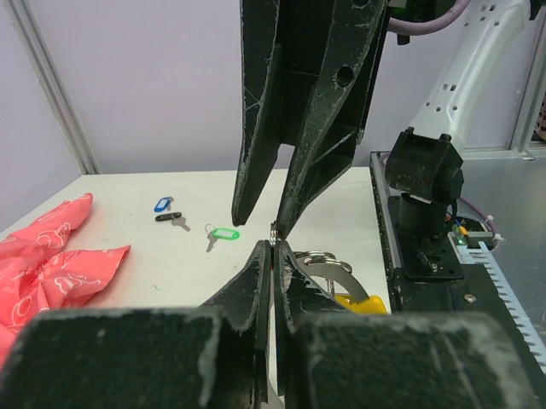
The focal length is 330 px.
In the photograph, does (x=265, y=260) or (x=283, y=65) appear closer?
(x=265, y=260)

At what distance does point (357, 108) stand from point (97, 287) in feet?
1.313

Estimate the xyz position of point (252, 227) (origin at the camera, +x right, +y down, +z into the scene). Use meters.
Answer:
(-0.044, 0.040, 0.557)

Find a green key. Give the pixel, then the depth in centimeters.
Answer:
(223,234), 54.7 centimeters

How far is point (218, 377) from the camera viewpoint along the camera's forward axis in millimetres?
35

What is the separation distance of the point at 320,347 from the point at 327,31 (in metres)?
0.166

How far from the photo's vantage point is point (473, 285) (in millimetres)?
394

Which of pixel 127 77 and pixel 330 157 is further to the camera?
pixel 127 77

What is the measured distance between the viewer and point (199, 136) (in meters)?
0.798

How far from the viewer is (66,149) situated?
0.817m

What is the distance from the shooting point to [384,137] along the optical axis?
74.0 cm

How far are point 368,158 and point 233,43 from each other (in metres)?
0.384

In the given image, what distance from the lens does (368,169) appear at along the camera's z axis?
0.689m

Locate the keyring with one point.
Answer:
(275,228)

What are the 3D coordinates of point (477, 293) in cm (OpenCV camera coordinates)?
(23.1, 10.4, 38.3)

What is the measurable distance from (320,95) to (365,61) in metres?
0.033

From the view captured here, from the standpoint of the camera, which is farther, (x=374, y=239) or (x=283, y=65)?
(x=374, y=239)

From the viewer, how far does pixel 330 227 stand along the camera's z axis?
1.751 ft

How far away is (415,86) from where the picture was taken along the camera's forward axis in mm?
675
